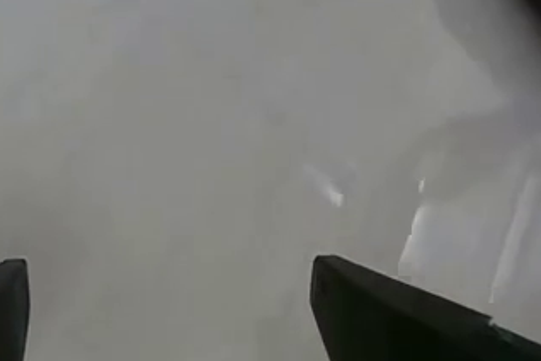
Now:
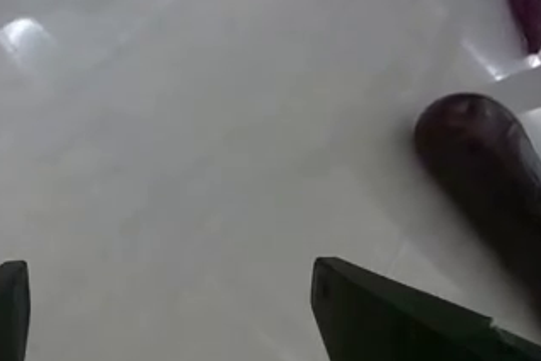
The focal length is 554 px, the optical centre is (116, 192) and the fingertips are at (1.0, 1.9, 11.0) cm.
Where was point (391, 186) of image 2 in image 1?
[483, 23]
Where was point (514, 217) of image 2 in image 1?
out of view
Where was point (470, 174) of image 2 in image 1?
out of view
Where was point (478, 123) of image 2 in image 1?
out of view
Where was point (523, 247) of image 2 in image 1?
out of view
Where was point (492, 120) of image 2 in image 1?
out of view
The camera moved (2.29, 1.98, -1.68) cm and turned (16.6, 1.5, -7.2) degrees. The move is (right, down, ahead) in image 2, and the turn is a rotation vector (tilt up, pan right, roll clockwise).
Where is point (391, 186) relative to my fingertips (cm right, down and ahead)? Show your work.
Match in image 1: (483, 23)
Lens distortion: small
Corrected for the turn = (483, 23) rotated by (-16.6, -1.5, 7.2) degrees = (459, 233)
Shift in x = 459 − 391 = 68 px
Pixels from centre = 459 − 116 = 343 px
Depth = (focal length × move right − pixels from centre × move ahead) ÷ shift = (554 × 2.29 − 343 × (-1.68)) ÷ 68 = (1268.66 − (-576.24)) ÷ 68 = 1844.9 ÷ 68 = 27.1 cm
Right of the camera = (x − centre x) × depth ÷ focal length = (391 − 116) × 27.1 ÷ 554 = 13.5 cm
Down from the camera = (y − centre y) × depth ÷ focal length = (186 − 192) × 27.1 ÷ 554 = -0.3 cm
From the fingertips = (right, down, depth) − fingertips = (13.5, -0.3, 27.1) − (1.0, 1.9, 11.0) = (12.5, -2.2, 16.1) cm
Between the fingers? no
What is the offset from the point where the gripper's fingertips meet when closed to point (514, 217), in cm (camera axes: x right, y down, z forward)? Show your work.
Match in image 1: out of view, so can't triangulate
Estimated depth ≈ 26.2 cm
Right of the camera ≈ 19.1 cm
Down from the camera ≈ 1.2 cm
From the fingertips = (right, down, depth) − fingertips = (19.1, 1.2, 26.2) − (1.0, 1.9, 11.0) = (18.1, -0.7, 15.2) cm
Between the fingers? no
